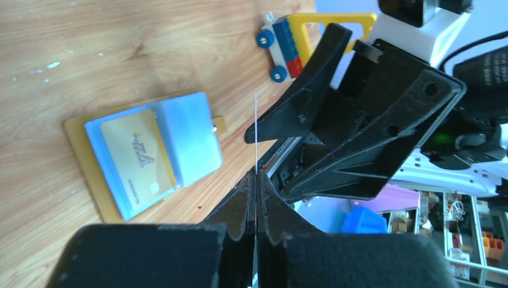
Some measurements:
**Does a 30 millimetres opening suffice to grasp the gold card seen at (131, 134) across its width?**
no

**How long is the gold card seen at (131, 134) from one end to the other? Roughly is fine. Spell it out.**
eighty-five millimetres

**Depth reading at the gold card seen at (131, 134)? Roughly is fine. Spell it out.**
two hundred thirty-eight millimetres

